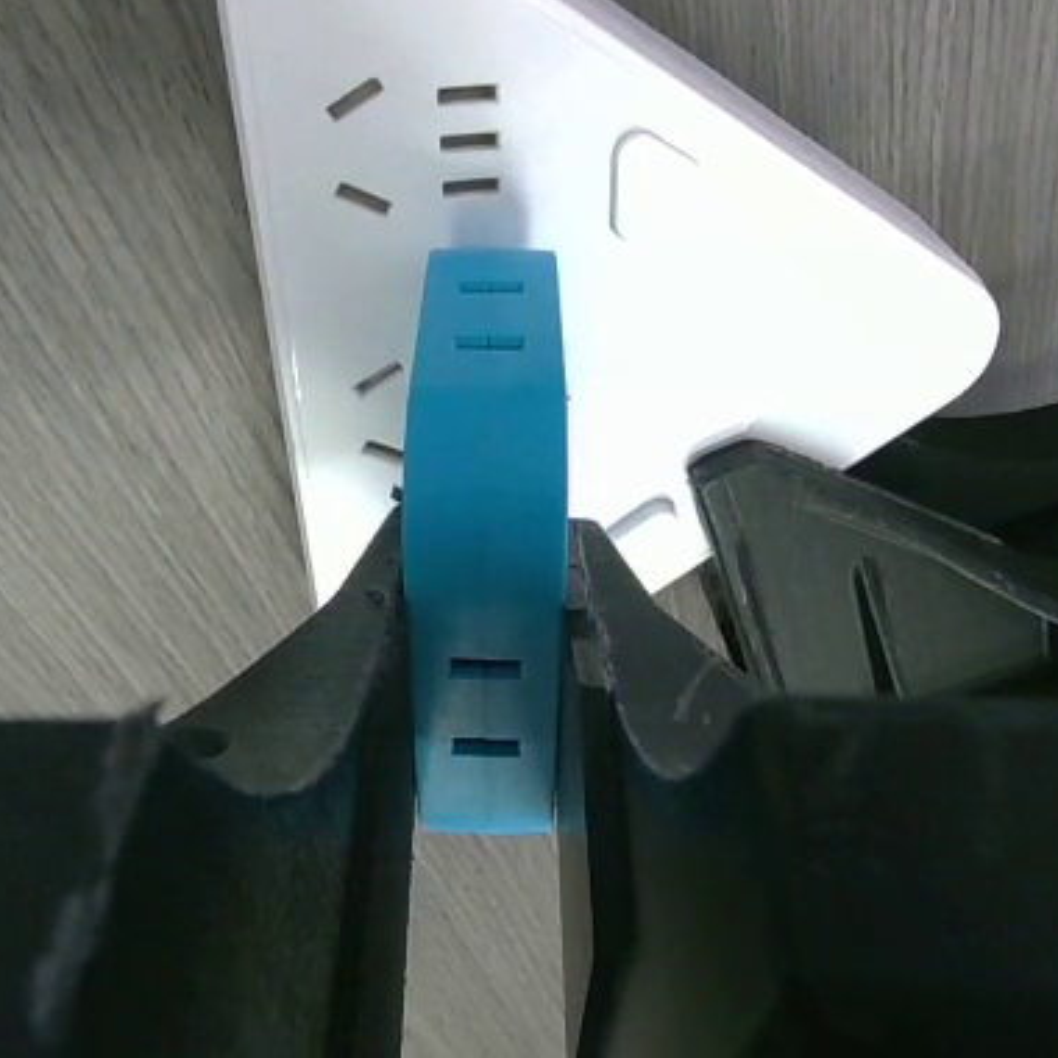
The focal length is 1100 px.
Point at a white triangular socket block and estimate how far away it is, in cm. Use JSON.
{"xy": [441, 90], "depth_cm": 13.4}
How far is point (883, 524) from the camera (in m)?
0.186
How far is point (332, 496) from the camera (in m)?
0.174
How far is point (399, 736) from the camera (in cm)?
11.4
